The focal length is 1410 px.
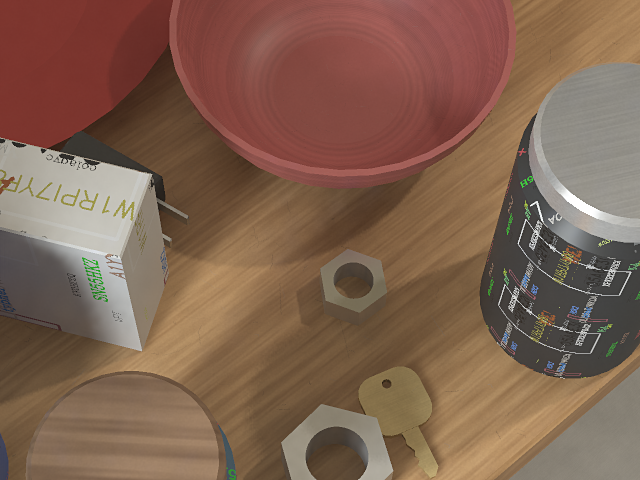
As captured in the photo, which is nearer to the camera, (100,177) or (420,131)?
(100,177)

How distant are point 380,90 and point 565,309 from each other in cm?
16.3

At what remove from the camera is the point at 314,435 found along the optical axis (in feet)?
1.791

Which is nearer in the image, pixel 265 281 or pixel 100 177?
pixel 100 177

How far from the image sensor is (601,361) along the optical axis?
0.561 m

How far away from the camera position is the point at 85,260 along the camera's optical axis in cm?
51.5

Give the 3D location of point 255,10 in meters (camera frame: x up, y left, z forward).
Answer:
(0.105, 0.029, 0.644)

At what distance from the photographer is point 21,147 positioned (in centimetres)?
52.6

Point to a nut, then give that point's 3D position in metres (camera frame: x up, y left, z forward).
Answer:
(358, 269), at (-0.012, -0.016, 0.593)

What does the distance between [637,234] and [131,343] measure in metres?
0.216

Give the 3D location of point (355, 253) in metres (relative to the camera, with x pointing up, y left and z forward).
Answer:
(-0.006, -0.015, 0.590)

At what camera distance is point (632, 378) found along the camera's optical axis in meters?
1.527

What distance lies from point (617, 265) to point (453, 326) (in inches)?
4.76

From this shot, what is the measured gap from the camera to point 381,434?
546mm

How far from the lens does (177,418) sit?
0.450 metres

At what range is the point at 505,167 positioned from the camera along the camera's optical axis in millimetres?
626

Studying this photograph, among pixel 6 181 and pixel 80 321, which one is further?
pixel 80 321

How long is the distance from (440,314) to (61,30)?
219mm
